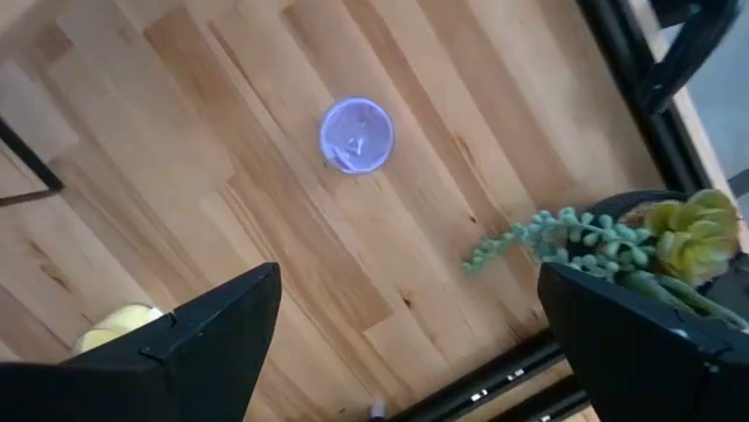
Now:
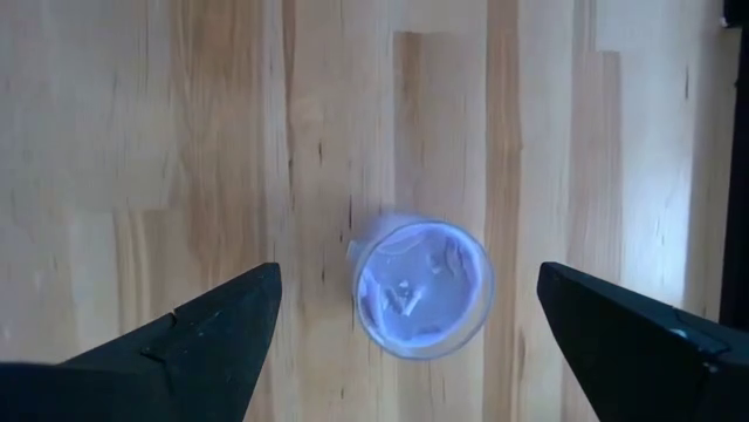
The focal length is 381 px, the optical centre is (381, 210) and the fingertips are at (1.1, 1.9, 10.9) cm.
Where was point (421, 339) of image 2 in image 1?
[376, 163]
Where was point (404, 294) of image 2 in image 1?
[353, 145]
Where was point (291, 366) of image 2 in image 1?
[340, 218]
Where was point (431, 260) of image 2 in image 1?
[357, 120]
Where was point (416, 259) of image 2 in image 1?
[349, 124]
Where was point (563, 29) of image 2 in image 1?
out of view
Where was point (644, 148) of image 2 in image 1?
out of view
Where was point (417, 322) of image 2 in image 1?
[368, 156]
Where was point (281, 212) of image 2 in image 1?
[284, 144]
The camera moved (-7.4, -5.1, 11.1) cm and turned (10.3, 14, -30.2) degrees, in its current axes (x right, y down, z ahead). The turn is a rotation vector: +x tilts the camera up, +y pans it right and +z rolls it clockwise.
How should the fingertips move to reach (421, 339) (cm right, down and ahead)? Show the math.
In image 1: (376, 163)
Lens distortion: small
With the camera's turn undone = (376, 163) rotated by (-10.3, -14, 30.2) degrees = (292, 208)
Disparity in y = 208 − 339 = -131 px
Pixels from centre = 208 − 210 = -2 px
Depth = (focal length × move down − pixels from centre × move ahead) ÷ disparity = (381 × (-5.1) − (-2) × 11.1) ÷ (-131) = (-1943.1 − (-22.2)) ÷ (-131) = -1920.9 ÷ (-131) = 14.7 cm
Right of the camera = (x − centre x) × depth ÷ focal length = (421 − 381) × 14.7 ÷ 381 = 1.5 cm
Down from the camera = (y − centre y) × depth ÷ focal length = (339 − 210) × 14.7 ÷ 381 = 5.0 cm
From the fingertips = (right, down, depth) − fingertips = (1.5, 5.0, 14.7) − (1.1, 1.9, 10.9) = (0.4, 3.1, 3.8) cm
Between the fingers? no
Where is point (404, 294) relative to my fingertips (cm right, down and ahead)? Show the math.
In image 1: (353, 145)
Lens distortion: small
With the camera's turn undone = (353, 145) rotated by (-10.3, -14, 30.2) degrees = (282, 180)
Disparity in x = 282 − 404 = -122 px
Pixels from centre = 282 − 381 = -99 px
Depth = (focal length × move right − pixels from centre × move ahead) ÷ disparity = (381 × (-7.4) − (-99) × 11.1) ÷ (-122) = (-2819.4 − (-1098.9)) ÷ (-122) = -1720.5 ÷ (-122) = 14.1 cm
Right of the camera = (x − centre x) × depth ÷ focal length = (404 − 381) × 14.1 ÷ 381 = 0.9 cm
Down from the camera = (y − centre y) × depth ÷ focal length = (294 − 210) × 14.1 ÷ 381 = 3.1 cm
From the fingertips = (right, down, depth) − fingertips = (0.9, 3.1, 14.1) − (1.1, 1.9, 10.9) = (-0.2, 1.2, 3.2) cm
Between the fingers? no
